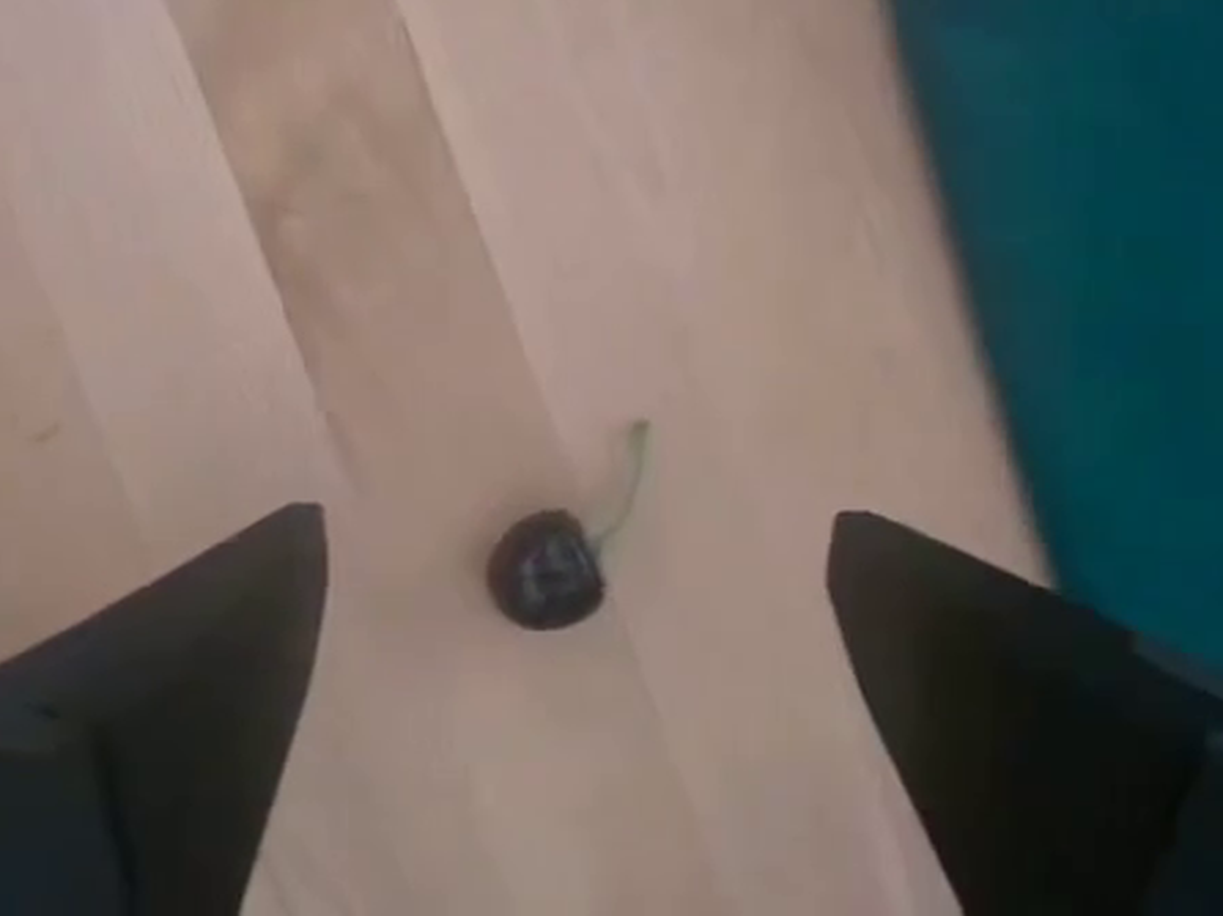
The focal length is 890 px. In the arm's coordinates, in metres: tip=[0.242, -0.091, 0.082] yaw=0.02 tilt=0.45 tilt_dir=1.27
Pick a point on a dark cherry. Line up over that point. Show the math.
Dark cherry: at (547, 582)
Where the gripper would land: (483, 528)
Gap right in the picture: about 0.012 m
Gap up in the picture: about -0.010 m
Picture right, in the arm's axes = (cos(yaw), sin(yaw)) = (cos(0.02), sin(0.02)) = (1.000, 0.020)
Picture up, in the arm's axes = (-sin(yaw), cos(yaw)) = (-0.020, 1.000)
Move = gap right * picture right + gap up * picture up = 0.012 * (1.000, 0.020) + (-0.010) * (-0.020, 1.000) = (0.012, -0.010) m
Goal = tip + move = (0.242, -0.091) + (0.012, -0.010) = (0.254, -0.101) m
Distance to move = sqrt(0.012^2 + (-0.010)^2) = 0.016 m
Lined up already (within 0.02 m)? 0.016 < 0.02, so yes
